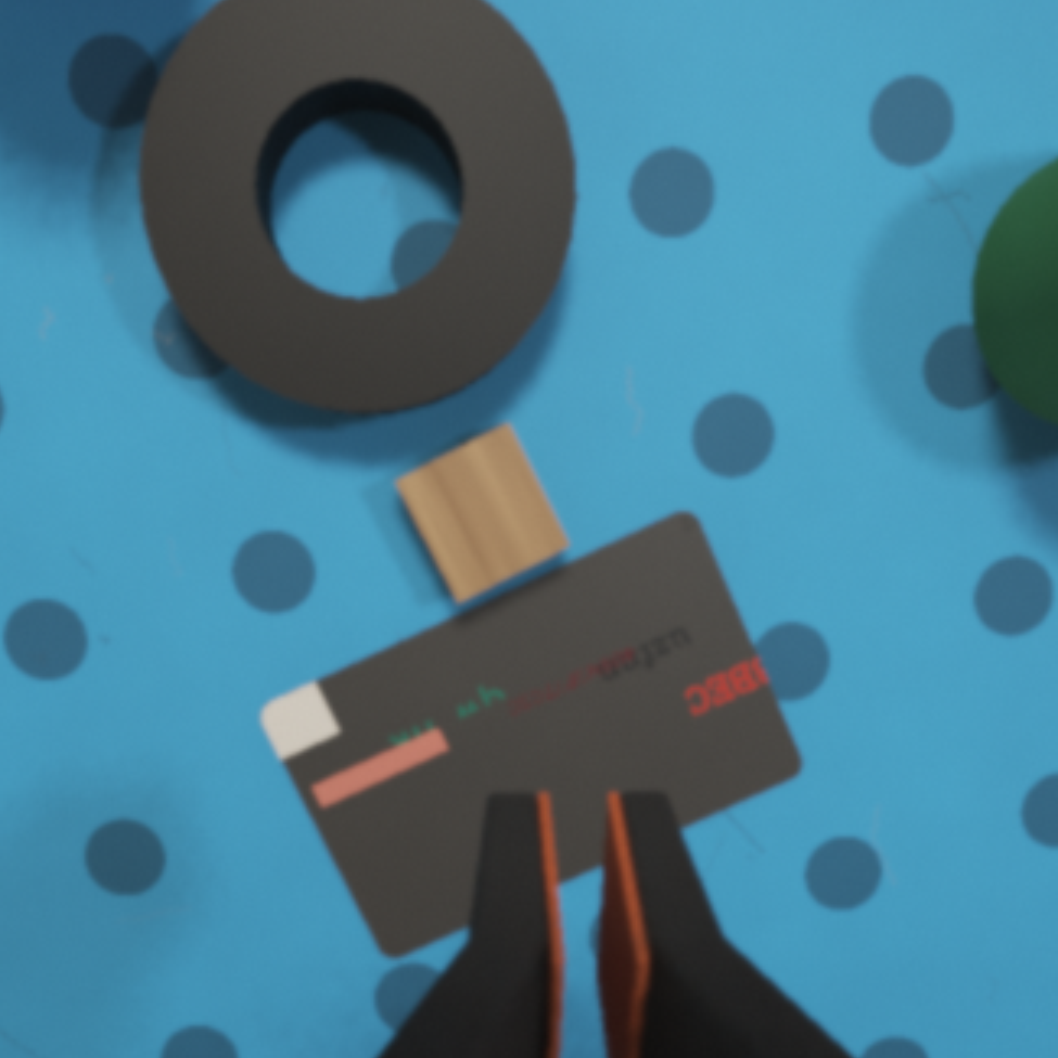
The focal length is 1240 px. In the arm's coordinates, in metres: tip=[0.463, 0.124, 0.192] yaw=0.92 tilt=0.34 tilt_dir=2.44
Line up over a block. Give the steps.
Block: at (483, 512)
Spot straight below the gripper: (511, 682)
Offset right in the image ≈ -0.005 m
Offset up in the image ≈ 0.031 m
Image right, in the arm's axes = (cos(yaw), sin(yaw)) = (cos(0.92), sin(0.92)) = (0.606, 0.796)
Image up, in the arm's axes = (-sin(yaw), cos(yaw)) = (-0.796, 0.606)
Move = offset right × image right + offset up × image up = -0.005 × (0.606, 0.796) + 0.031 × (-0.796, 0.606) = (-0.028, 0.015) m
Target = tip + move = (0.463, 0.124) + (-0.028, 0.015) = (0.435, 0.139) m
Distance to move = √((-0.028)² + 0.015²) = 0.032 m
Lined up before the move (within 0.02 m)? 0.032 ≥ 0.02, so no
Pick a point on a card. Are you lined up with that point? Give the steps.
Card: at (535, 714)
Spot straight below the gripper: (511, 682)
Offset right in the image ≈ 0.004 m
Offset up in the image ≈ -0.006 m
Image right, in the arm's axes = (cos(yaw), sin(yaw)) = (cos(0.92), sin(0.92)) = (0.606, 0.796)
Image up, in the arm's axes = (-sin(yaw), cos(yaw)) = (-0.796, 0.606)
Move = offset right × image right + offset up × image up = 0.004 × (0.606, 0.796) + (-0.006) × (-0.796, 0.606) = (0.007, 0.000) m
Target = tip + move = (0.463, 0.124) + (0.007, 0.000) = (0.470, 0.124) m
Distance to move = √(0.007² + 0.000²) = 0.007 m
Lined up (within 0.02 m)? 0.007 < 0.02, so yes
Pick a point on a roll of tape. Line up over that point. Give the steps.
Roll of tape: at (317, 73)
Spot straight below the gripper: (511, 682)
Offset right in the image ≈ -0.030 m
Offset up in the image ≈ 0.098 m
Image right, in the arm's axes = (cos(yaw), sin(yaw)) = (cos(0.92), sin(0.92)) = (0.606, 0.796)
Image up, in the arm's axes = (-sin(yaw), cos(yaw)) = (-0.796, 0.606)
Move = offset right × image right + offset up × image up = -0.030 × (0.606, 0.796) + 0.098 × (-0.796, 0.606) = (-0.096, 0.036) m
Target = tip + move = (0.463, 0.124) + (-0.096, 0.036) = (0.367, 0.160) m
Distance to move = √((-0.096)² + 0.036²) = 0.103 m
Lined up before the move (within 0.02 m)? 0.103 ≥ 0.02, so no
